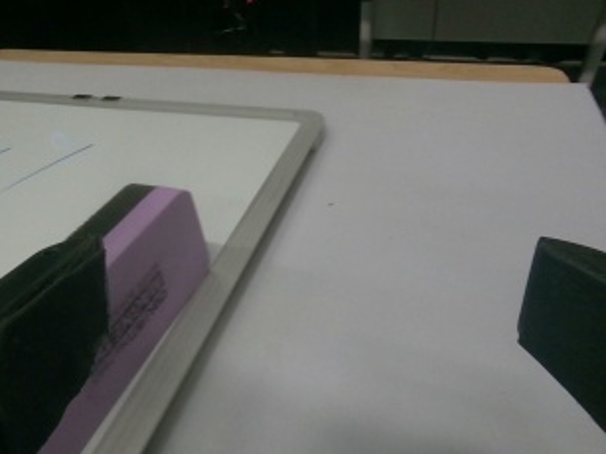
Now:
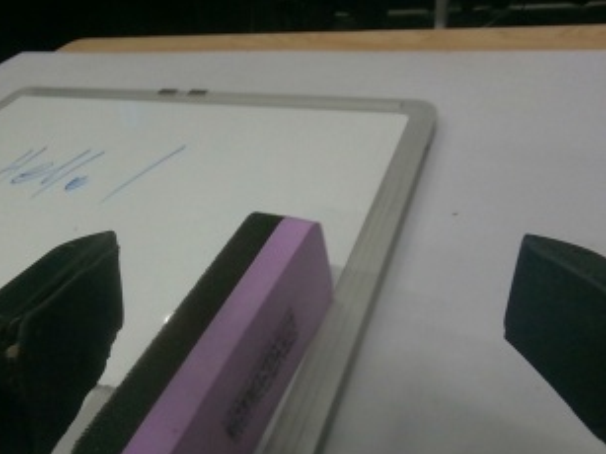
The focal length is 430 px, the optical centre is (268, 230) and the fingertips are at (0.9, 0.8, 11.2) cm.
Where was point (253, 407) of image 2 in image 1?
[115, 352]
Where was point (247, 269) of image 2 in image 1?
[115, 226]
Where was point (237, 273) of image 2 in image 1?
[106, 230]
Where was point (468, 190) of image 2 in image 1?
[346, 186]
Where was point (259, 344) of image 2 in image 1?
[120, 290]
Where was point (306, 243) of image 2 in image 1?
[174, 207]
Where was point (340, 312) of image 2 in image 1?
[214, 281]
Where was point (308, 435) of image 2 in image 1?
[171, 379]
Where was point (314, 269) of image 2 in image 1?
[185, 235]
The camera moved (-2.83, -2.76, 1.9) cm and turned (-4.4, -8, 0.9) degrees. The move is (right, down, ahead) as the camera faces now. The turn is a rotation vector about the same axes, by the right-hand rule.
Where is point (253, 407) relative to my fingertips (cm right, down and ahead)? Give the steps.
In image 1: (115, 352)
Lens distortion: small
Corrected for the turn = (115, 352) rotated by (4.4, 8, -0.9) degrees = (184, 315)
Shift in y = 315 − 407 = -92 px
Pixels from centre = 315 − 230 = 85 px
Depth = (focal length × move down − pixels from centre × move ahead) ÷ shift = (430 × (-2.76) − 85 × 1.9) ÷ (-92) = (-1186.8 − 161.5) ÷ (-92) = -1348.3 ÷ (-92) = 14.7 cm
Right of the camera = (x − centre x) × depth ÷ focal length = (253 − 268) × 14.7 ÷ 430 = -0.5 cm
Down from the camera = (y − centre y) × depth ÷ focal length = (407 − 230) × 14.7 ÷ 430 = 6.1 cm
From the fingertips = (right, down, depth) − fingertips = (-0.5, 6.1, 14.7) − (0.9, 0.8, 11.2) = (-1.4, 5.3, 3.5) cm
Would closing now pinch that exact spot? no
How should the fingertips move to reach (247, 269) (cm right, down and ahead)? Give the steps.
In image 1: (115, 226)
Lens distortion: small
Corrected for the turn = (115, 226) rotated by (4.4, 8, -0.9) degrees = (179, 195)
Shift in y = 195 − 269 = -74 px
Pixels from centre = 195 − 230 = -35 px
Depth = (focal length × move down − pixels from centre × move ahead) ÷ shift = (430 × (-2.76) − (-35) × 1.9) ÷ (-74) = (-1186.8 − (-66.5)) ÷ (-74) = -1120.3 ÷ (-74) = 15.1 cm
Right of the camera = (x − centre x) × depth ÷ focal length = (247 − 268) × 15.1 ÷ 430 = -0.7 cm
Down from the camera = (y − centre y) × depth ÷ focal length = (269 − 230) × 15.1 ÷ 430 = 1.4 cm
From the fingertips = (right, down, depth) − fingertips = (-0.7, 1.4, 15.1) − (0.9, 0.8, 11.2) = (-1.6, 0.6, 3.9) cm
Would closing now pinch that exact spot? no
